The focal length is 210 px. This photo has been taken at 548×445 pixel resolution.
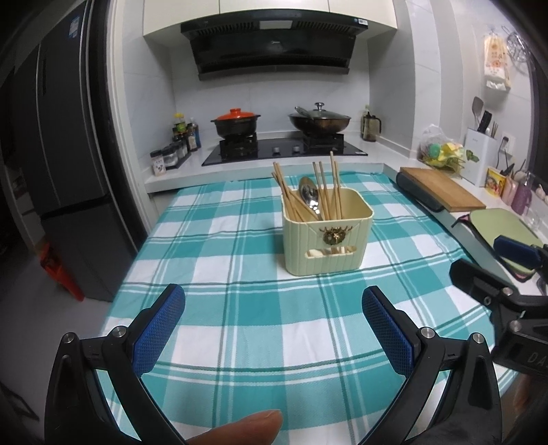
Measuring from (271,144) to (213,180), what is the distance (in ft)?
1.433

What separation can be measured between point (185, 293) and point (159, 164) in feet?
2.159

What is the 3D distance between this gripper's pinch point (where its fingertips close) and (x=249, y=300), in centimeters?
25.1

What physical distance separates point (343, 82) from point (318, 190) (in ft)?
3.639

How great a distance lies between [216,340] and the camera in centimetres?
29.3

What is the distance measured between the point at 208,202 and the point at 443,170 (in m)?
1.028

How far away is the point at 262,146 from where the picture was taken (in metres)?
1.050

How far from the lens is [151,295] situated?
0.366 metres

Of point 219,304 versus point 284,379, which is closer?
point 284,379

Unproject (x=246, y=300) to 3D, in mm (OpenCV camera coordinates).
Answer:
(-46, 131, 360)

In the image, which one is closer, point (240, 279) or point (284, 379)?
point (284, 379)

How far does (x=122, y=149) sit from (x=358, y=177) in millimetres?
931

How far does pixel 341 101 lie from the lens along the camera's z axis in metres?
1.137

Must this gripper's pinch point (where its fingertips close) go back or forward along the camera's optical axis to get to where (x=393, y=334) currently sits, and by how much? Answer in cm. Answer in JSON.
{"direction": "back", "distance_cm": 6.0}

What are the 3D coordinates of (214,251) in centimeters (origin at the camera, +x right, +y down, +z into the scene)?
(-13.2, 5.7, 47.3)

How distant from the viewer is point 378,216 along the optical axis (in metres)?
0.552

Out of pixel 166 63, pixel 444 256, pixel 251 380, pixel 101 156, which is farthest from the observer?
pixel 166 63

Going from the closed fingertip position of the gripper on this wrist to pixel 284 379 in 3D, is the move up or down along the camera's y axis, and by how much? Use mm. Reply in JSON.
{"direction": "down", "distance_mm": 176}

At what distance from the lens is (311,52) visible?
848 millimetres

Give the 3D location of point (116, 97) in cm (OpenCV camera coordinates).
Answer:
(-56.9, -47.2, 50.5)

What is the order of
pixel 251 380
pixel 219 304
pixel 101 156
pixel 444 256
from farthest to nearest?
pixel 101 156 → pixel 444 256 → pixel 219 304 → pixel 251 380

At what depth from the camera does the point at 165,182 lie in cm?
77.7

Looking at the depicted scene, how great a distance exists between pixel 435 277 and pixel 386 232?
18.1 centimetres

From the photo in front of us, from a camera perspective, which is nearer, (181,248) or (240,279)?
(240,279)

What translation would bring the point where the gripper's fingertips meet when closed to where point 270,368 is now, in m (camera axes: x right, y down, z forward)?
(-0.003, 0.167, 0.121)

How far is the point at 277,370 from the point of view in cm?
24.8

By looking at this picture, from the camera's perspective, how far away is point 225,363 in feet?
0.853
